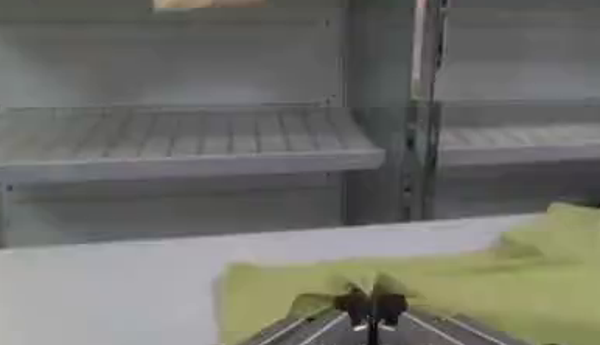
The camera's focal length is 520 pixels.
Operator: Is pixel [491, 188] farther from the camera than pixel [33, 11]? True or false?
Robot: True.
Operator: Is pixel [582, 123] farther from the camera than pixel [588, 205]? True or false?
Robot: False.
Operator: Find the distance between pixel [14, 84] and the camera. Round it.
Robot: 124 cm.
